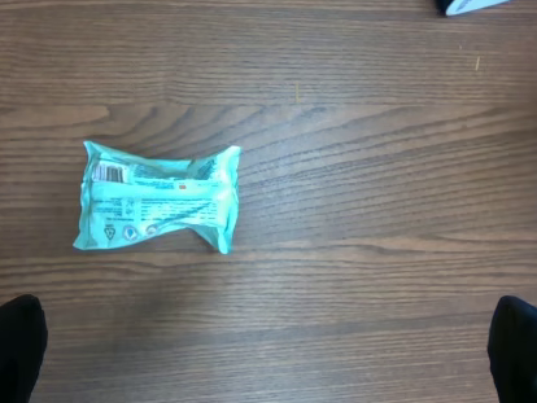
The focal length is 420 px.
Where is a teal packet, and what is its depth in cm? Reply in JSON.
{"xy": [148, 197], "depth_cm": 31.9}
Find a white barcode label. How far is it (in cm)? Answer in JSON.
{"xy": [108, 171], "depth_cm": 32.2}
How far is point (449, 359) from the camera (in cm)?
38.0
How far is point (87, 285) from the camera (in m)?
0.34
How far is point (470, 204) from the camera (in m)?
0.40
